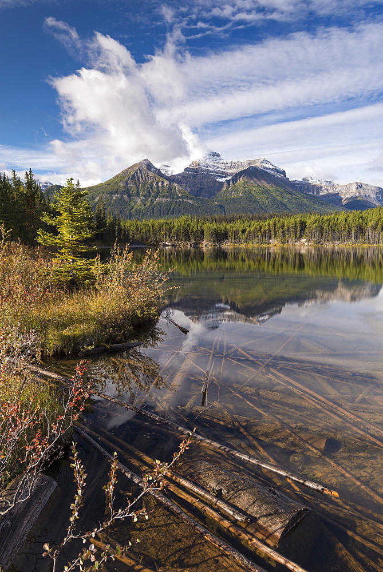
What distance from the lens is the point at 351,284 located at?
1368 inches

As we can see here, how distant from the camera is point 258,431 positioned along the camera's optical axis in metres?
7.65

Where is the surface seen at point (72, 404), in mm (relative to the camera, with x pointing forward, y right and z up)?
(5340, -2106, -2101)

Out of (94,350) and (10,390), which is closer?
(10,390)

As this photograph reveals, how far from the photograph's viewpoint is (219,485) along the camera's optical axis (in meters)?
5.39

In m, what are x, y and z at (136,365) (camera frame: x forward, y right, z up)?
(12.41, -2.26, -3.26)

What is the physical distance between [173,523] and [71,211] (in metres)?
22.9

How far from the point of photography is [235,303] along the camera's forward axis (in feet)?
82.7

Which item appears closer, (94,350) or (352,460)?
(352,460)

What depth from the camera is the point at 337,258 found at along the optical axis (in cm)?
7838

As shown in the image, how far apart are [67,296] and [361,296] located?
25093mm

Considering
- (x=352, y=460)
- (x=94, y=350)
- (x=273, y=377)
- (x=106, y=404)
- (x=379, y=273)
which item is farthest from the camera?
(x=379, y=273)

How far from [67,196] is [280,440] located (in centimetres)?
2285

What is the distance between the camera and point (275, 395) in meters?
9.58

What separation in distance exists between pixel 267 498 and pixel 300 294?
25.3 m

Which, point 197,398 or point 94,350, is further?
point 94,350

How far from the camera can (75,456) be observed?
3646 mm

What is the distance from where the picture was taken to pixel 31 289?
536 inches

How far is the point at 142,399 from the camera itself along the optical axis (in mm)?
9312

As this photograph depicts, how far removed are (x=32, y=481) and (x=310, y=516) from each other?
461 centimetres

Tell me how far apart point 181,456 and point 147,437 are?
1.07 meters

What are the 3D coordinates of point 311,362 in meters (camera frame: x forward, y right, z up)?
(12.48, 4.95, -3.18)

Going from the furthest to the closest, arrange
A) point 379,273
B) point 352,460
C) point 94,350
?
point 379,273, point 94,350, point 352,460
